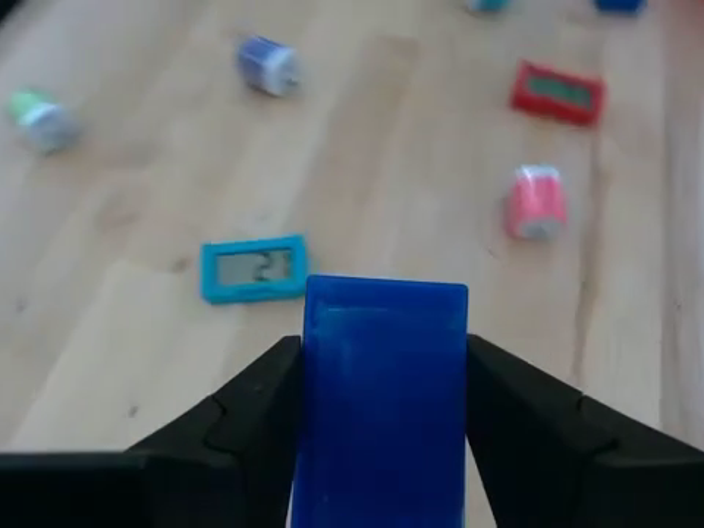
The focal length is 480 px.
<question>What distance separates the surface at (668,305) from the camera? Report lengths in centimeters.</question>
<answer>28.5 cm</answer>
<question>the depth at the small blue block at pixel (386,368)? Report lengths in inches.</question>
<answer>3.7 in</answer>
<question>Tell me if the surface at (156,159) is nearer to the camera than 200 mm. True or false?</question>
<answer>false</answer>
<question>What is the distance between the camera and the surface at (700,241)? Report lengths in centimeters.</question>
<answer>30.5 cm</answer>
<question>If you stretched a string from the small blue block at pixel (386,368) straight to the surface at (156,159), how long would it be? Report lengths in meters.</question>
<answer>0.291 m</answer>
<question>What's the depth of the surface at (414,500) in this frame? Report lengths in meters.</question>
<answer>0.091 m</answer>
